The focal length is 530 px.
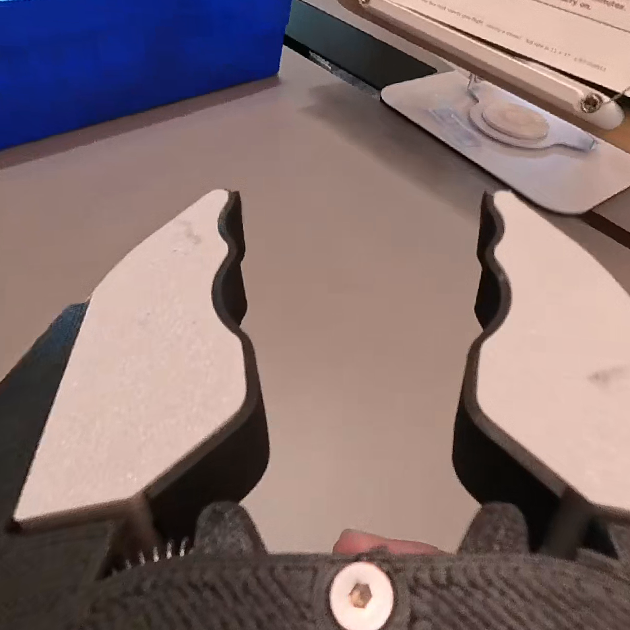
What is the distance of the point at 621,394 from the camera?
74mm

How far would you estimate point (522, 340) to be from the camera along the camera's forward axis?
0.271 ft

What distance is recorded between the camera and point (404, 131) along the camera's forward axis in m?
0.446

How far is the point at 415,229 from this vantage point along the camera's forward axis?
1.168 ft

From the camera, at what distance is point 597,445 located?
6.9cm

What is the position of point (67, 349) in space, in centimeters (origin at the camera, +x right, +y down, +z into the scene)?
(-3.7, 0.4, 8.7)

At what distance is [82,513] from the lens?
68 millimetres

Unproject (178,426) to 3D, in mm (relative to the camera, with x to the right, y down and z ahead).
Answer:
(-17, 14, 75)

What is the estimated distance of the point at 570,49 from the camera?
0.292 metres

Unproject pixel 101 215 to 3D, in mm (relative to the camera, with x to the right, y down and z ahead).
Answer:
(-132, -66, 339)

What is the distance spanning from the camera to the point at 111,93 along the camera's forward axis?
391 mm

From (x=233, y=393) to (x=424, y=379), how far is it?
0.212 meters

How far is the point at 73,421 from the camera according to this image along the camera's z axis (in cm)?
7.7
